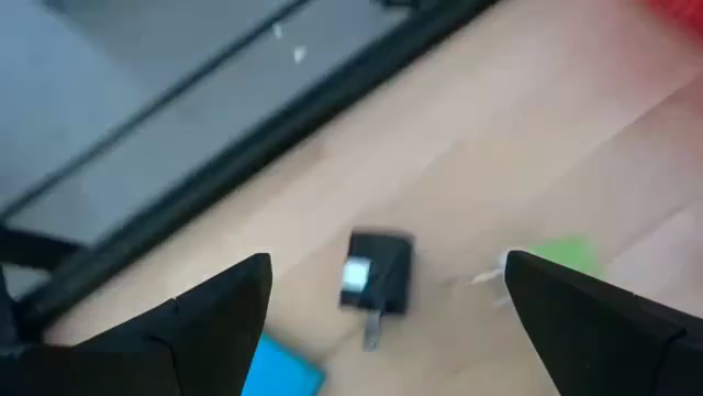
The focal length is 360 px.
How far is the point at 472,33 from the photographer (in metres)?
0.235

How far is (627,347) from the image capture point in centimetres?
6.4

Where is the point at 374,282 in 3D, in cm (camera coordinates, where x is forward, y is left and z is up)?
(19.7, -1.1, -4.4)

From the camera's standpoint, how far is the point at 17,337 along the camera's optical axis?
22.2 cm

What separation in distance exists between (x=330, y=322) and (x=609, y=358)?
0.520ft

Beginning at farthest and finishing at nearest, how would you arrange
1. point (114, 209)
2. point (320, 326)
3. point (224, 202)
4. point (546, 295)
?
point (114, 209)
point (224, 202)
point (320, 326)
point (546, 295)

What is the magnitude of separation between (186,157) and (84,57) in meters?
0.772

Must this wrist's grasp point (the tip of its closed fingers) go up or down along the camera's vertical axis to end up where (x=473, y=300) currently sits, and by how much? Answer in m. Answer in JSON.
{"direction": "down", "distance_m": 0.035}

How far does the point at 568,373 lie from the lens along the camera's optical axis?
80mm

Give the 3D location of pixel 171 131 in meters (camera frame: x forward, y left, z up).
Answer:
(1.298, 0.670, 0.257)

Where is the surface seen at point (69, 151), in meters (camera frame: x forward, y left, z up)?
(1.363, 1.103, 0.195)

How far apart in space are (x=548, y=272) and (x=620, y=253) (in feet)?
0.441

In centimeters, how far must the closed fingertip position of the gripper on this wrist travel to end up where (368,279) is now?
9.2

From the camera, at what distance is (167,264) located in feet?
0.802

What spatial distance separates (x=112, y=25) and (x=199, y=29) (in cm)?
44.8

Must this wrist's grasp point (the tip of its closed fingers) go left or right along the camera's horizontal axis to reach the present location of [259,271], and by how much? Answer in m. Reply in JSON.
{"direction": "left", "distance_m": 0.035}

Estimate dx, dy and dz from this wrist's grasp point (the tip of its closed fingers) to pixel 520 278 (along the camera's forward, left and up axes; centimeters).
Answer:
(-1.1, -3.6, -0.2)

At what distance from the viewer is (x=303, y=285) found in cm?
21.9

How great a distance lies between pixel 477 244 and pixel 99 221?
4.668 ft

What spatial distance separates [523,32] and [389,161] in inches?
4.74

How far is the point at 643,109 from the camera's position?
200mm

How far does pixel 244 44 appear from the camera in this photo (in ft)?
4.401

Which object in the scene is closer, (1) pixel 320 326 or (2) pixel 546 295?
(2) pixel 546 295

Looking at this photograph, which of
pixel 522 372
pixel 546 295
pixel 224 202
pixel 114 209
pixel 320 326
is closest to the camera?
pixel 546 295

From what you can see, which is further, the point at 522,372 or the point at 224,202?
the point at 224,202

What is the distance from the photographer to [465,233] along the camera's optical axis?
0.678 feet

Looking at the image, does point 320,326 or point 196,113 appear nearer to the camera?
point 320,326
